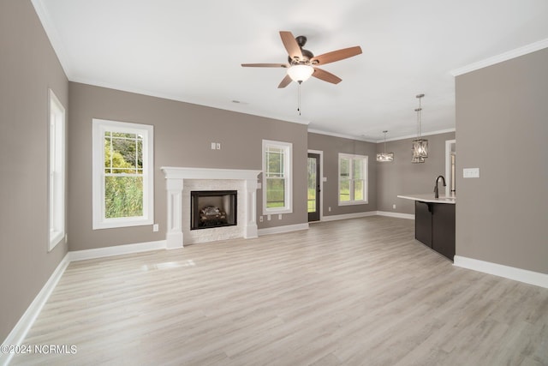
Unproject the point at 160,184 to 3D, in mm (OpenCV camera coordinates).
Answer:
(-2017, 30, 4492)

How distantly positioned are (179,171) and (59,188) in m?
1.68

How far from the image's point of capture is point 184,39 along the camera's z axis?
2.82 meters

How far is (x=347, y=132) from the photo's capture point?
7934mm

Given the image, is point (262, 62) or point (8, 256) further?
point (262, 62)

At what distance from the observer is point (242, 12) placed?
2355 millimetres

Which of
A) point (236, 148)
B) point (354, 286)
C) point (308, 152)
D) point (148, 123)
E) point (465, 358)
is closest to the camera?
point (465, 358)

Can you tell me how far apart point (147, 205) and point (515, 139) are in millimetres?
5370

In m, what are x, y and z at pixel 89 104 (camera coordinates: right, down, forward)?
(-2.86, -1.22, 3.92)

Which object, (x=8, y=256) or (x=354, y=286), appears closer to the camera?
(x=8, y=256)

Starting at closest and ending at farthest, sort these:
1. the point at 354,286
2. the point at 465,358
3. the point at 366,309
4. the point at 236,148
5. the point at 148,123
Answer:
1. the point at 465,358
2. the point at 366,309
3. the point at 354,286
4. the point at 148,123
5. the point at 236,148

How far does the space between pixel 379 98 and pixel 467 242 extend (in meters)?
2.80

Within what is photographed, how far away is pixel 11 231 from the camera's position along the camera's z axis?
1775mm

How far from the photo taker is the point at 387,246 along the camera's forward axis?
183 inches

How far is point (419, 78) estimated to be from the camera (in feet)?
12.6

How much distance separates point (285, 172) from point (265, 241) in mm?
1892

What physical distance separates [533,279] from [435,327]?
1.89m

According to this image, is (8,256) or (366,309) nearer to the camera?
(8,256)

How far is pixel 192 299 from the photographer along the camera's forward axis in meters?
2.53

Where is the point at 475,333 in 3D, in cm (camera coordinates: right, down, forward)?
(156, 116, 195)

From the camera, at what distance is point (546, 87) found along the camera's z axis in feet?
9.30

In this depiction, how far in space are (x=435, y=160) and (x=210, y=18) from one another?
767 centimetres

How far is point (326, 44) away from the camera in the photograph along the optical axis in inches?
113
